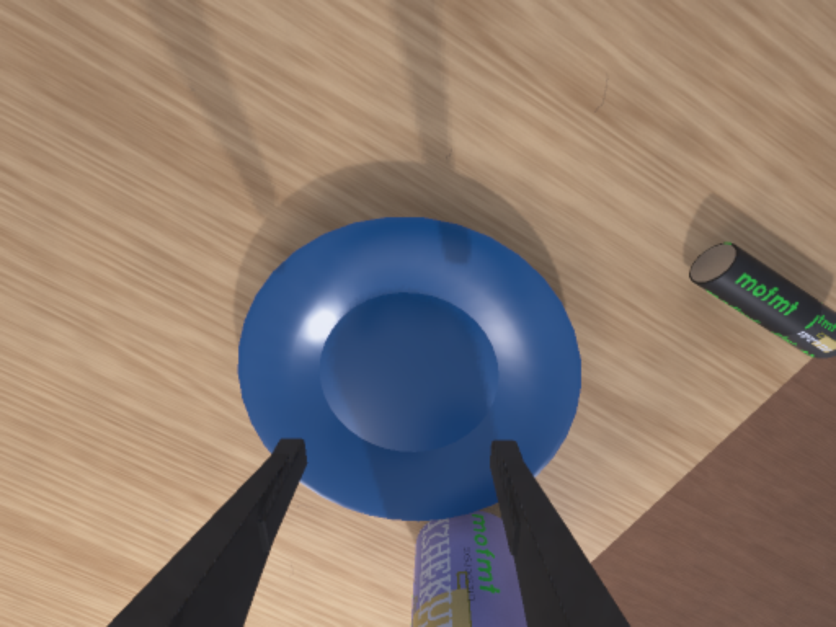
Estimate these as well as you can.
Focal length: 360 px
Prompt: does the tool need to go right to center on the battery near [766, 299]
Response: yes

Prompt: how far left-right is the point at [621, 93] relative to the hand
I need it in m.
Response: right: 0.090 metres

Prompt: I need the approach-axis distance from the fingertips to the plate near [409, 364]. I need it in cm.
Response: 6.2 centimetres

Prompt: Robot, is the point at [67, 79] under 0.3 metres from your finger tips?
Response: yes

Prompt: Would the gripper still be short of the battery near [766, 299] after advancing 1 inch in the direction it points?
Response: yes

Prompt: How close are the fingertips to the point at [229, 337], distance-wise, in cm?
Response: 12.0 centimetres

